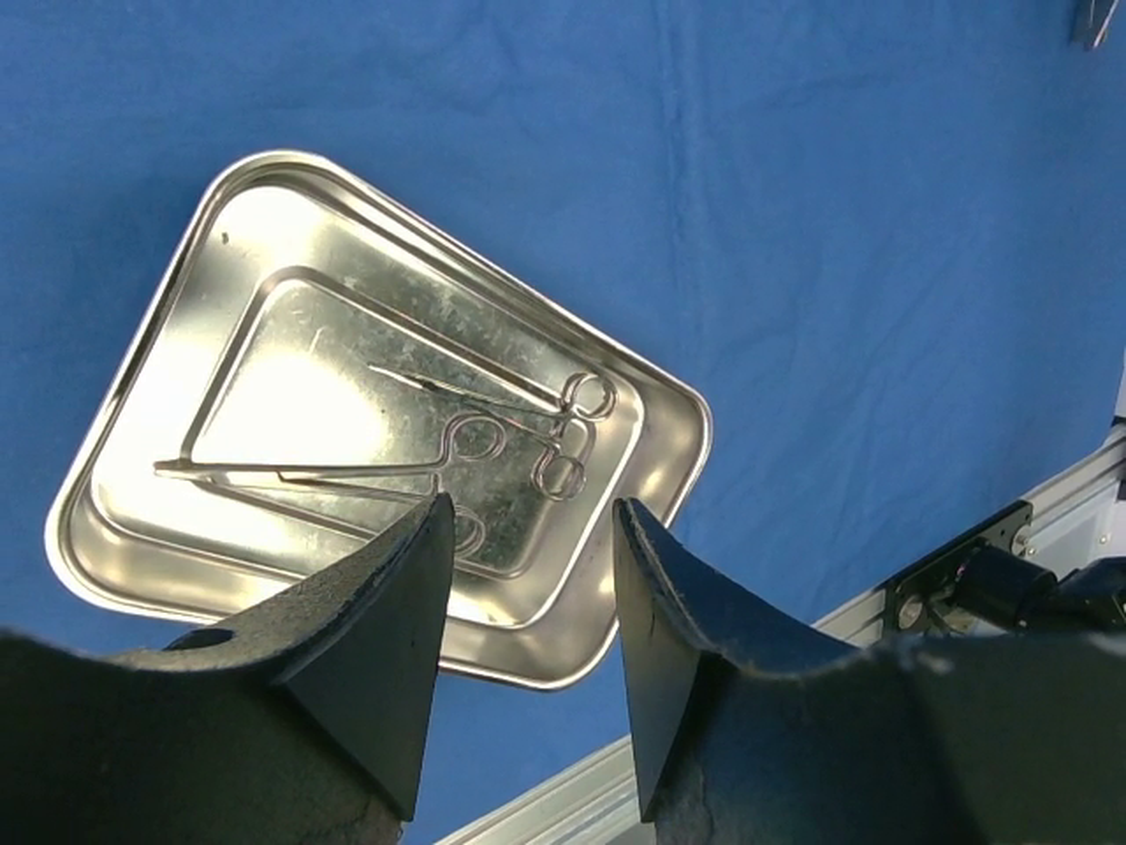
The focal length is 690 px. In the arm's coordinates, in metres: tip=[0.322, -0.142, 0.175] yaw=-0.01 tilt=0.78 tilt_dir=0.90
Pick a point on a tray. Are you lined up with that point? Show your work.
Tray: at (194, 300)
Going straight down, the gripper lands at: (349, 374)
Offset right in the image: about -0.052 m
Offset up in the image: about 0.032 m
Image right, in the arm's axes = (cos(yaw), sin(yaw)) = (cos(-0.01), sin(-0.01)) = (1.000, -0.010)
Image up, in the arm's axes = (-sin(yaw), cos(yaw)) = (0.010, 1.000)
Move = offset right * image right + offset up * image up = -0.052 * (1.000, -0.010) + 0.032 * (0.010, 1.000) = (-0.052, 0.033) m
New position = tip + move = (0.322, -0.142) + (-0.052, 0.033) = (0.270, -0.109) m
Length of the move = sqrt((-0.052)^2 + 0.033^2) = 0.062 m
Lined up (within 0.02 m)? 0.062 >= 0.02, so no
